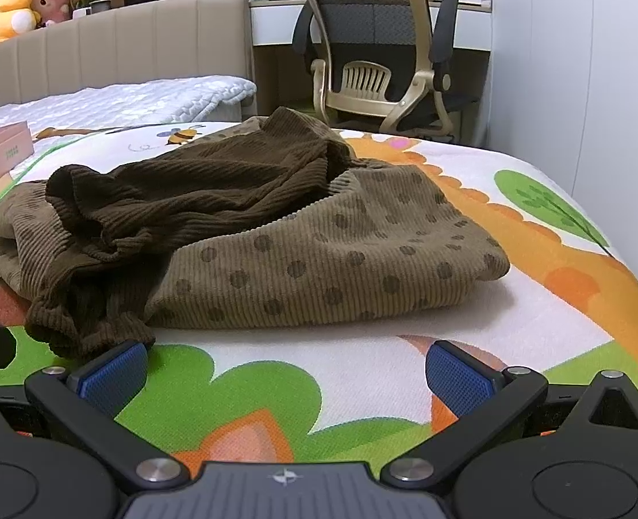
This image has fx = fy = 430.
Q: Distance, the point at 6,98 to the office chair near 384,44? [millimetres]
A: 1703 mm
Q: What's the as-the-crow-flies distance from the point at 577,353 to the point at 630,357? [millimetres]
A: 40 mm
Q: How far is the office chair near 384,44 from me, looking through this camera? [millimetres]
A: 1418 mm
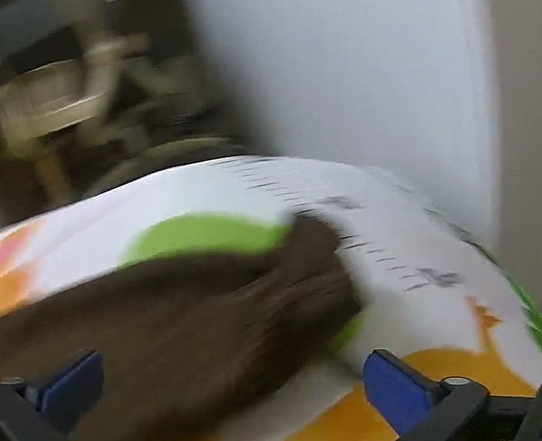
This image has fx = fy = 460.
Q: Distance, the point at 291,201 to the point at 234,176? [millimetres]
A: 60 mm
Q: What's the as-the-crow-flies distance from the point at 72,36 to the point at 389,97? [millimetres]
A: 895 mm
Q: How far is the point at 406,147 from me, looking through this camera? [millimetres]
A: 639 mm
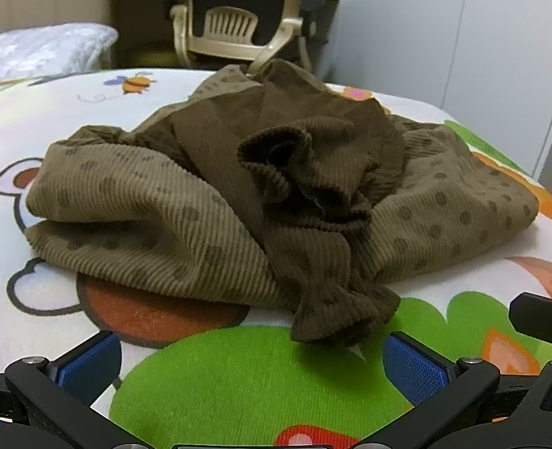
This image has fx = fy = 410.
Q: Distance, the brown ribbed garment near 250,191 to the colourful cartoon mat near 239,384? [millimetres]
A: 81 mm
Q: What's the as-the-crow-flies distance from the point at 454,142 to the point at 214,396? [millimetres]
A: 249 mm
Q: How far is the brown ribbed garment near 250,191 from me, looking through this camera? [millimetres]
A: 180 mm
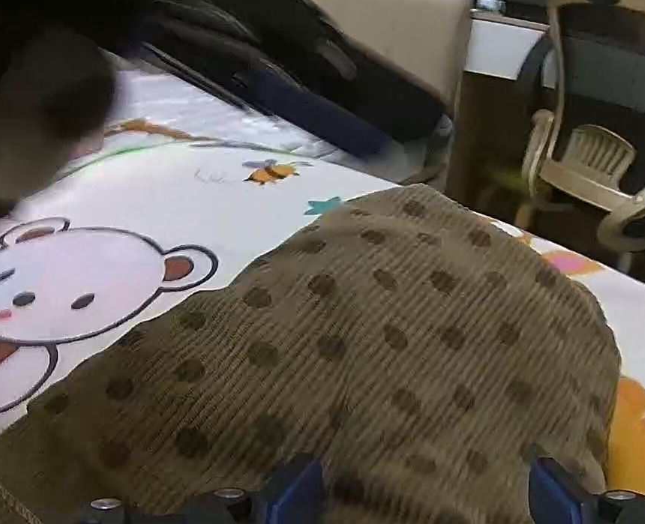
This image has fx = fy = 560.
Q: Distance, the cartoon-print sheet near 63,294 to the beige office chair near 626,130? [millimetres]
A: 1212 mm
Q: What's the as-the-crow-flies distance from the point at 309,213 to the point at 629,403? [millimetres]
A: 323 mm
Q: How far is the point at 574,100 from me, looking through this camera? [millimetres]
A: 1279 mm
